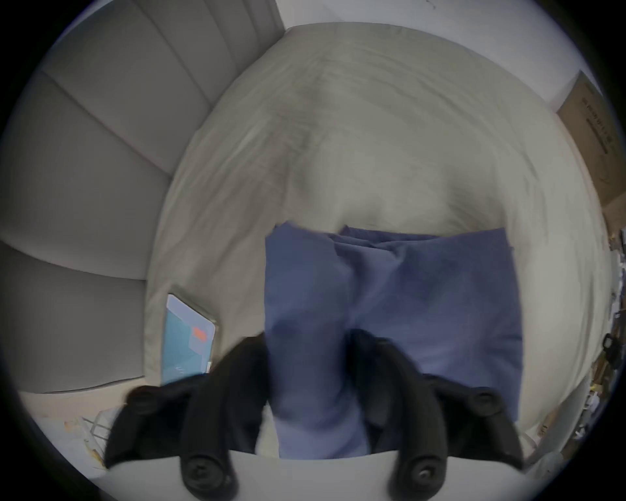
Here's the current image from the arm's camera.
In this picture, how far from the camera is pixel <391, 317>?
0.143 metres from the camera.

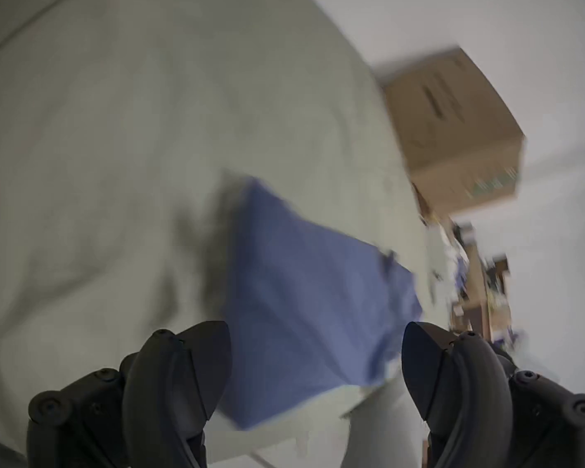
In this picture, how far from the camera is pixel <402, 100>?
0.936 metres from the camera.

